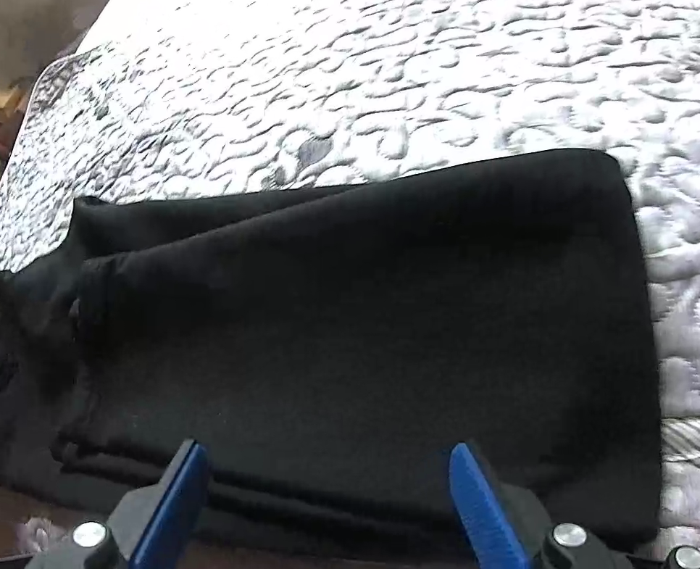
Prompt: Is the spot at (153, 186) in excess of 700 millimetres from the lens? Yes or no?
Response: No

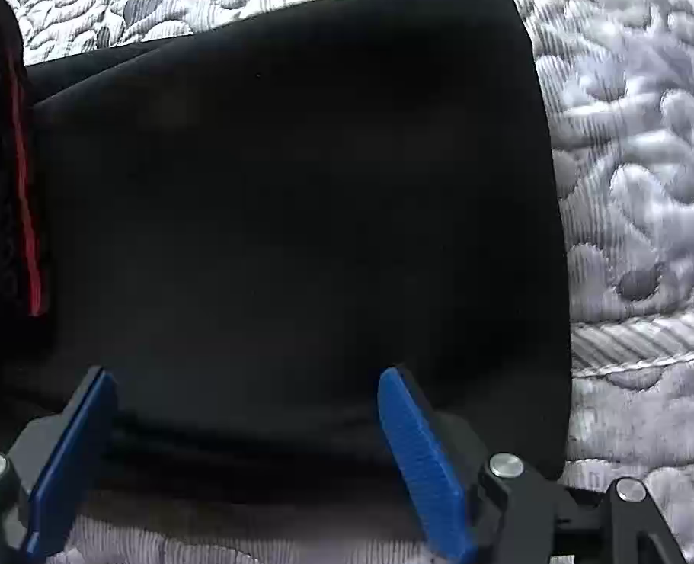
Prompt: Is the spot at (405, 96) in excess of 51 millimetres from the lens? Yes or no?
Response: Yes

